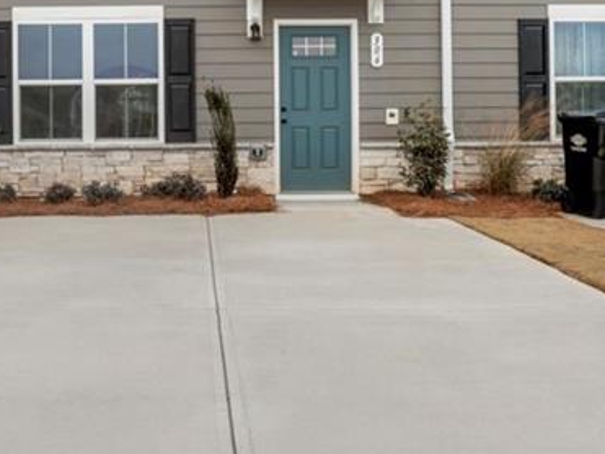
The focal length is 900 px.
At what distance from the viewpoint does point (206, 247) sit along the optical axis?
8.00 meters

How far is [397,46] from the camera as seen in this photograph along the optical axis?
39.8ft

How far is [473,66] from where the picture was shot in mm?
12328

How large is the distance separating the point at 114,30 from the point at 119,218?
3.01 meters

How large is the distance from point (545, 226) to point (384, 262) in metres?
2.84

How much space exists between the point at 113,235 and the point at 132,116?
356 centimetres

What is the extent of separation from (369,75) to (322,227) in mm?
3537

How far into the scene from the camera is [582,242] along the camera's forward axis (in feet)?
27.4

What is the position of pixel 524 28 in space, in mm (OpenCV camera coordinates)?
(2938, -2680, 12411)

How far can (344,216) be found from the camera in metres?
10.2

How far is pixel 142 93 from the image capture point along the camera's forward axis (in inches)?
465

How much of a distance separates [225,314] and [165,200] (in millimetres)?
5857

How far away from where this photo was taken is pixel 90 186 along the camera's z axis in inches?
449

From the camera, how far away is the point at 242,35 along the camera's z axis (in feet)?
38.7

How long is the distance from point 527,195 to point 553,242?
3.77m

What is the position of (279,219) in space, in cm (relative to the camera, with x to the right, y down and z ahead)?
(-27, -9, 994)

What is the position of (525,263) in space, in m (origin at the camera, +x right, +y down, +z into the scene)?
(1.70, 0.27, 7.34)

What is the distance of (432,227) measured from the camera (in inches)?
370
